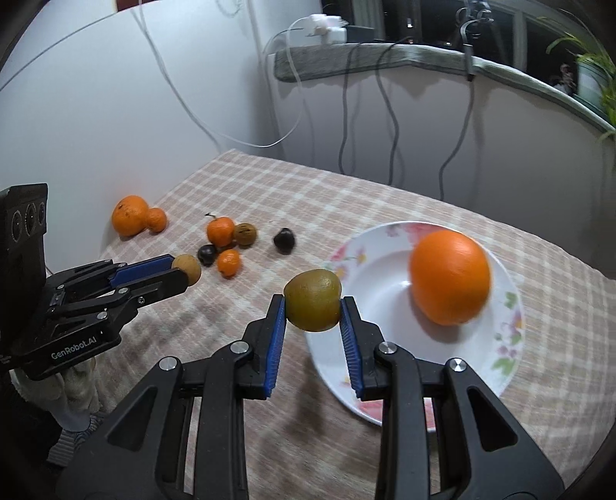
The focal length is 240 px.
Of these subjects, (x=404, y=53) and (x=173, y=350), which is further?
(x=404, y=53)

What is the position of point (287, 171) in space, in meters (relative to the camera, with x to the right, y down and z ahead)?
(-0.038, -0.114, 0.365)

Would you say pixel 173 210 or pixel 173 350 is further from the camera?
pixel 173 210

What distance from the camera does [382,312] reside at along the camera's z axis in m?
0.185

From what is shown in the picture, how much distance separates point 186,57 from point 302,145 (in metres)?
0.368

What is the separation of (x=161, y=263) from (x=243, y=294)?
8.7cm

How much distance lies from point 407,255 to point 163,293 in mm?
201

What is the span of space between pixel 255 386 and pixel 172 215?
1.165 ft

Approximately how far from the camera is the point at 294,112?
517mm

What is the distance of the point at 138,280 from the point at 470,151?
50.5cm

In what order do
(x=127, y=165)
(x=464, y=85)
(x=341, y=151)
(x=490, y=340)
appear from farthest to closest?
(x=341, y=151)
(x=127, y=165)
(x=464, y=85)
(x=490, y=340)

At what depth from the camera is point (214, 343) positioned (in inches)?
7.28

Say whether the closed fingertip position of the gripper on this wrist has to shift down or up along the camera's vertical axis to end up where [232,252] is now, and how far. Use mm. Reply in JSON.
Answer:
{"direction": "up", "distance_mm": 26}

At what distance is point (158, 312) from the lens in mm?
211

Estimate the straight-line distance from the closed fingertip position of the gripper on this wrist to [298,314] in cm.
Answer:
1.9

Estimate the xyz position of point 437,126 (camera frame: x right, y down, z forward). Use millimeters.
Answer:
(235, -216, 354)

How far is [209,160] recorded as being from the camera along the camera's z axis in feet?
1.507

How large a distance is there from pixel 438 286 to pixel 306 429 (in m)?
0.136

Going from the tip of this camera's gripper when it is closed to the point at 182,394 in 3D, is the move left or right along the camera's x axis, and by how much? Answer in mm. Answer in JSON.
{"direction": "left", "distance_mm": 45}

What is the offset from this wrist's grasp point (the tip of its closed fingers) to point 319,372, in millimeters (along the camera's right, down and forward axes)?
(5, 45, 3)

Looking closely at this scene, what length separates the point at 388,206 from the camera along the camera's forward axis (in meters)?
0.280

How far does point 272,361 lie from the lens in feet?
0.247

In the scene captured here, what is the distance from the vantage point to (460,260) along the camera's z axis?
134 mm

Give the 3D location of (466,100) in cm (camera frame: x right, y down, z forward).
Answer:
(26.7, -24.4, 28.2)

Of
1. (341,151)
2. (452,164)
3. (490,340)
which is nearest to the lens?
(490,340)

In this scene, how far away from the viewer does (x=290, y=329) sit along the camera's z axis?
0.190 meters

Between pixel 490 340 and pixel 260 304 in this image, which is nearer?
pixel 490 340
